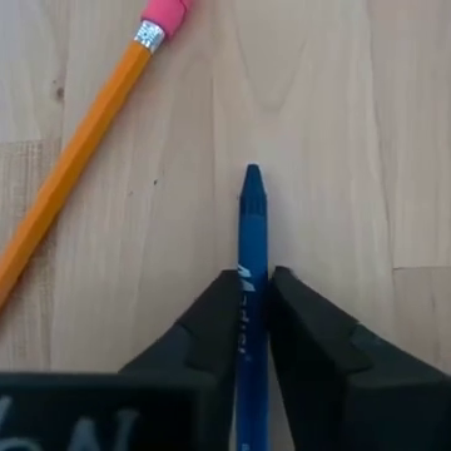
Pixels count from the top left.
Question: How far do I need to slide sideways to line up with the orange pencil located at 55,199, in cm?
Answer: 5.2 centimeters to the left

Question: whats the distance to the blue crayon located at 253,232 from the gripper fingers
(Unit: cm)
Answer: 2.3 centimeters

